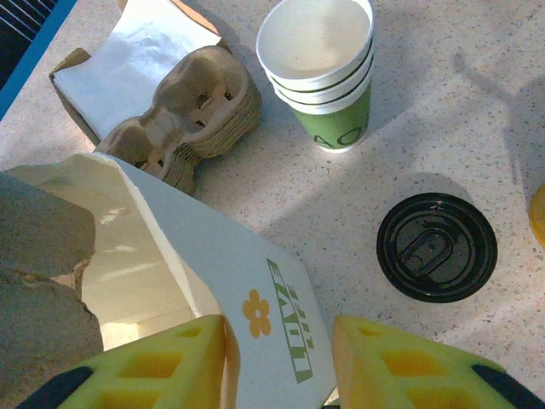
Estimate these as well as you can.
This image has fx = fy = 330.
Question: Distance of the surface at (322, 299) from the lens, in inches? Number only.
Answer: 12.8

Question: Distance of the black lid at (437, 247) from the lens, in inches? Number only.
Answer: 11.2

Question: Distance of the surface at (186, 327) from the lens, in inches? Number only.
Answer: 3.2

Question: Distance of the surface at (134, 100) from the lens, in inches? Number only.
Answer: 17.5

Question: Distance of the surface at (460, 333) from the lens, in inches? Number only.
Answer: 11.0

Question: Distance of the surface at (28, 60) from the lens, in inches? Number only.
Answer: 25.3

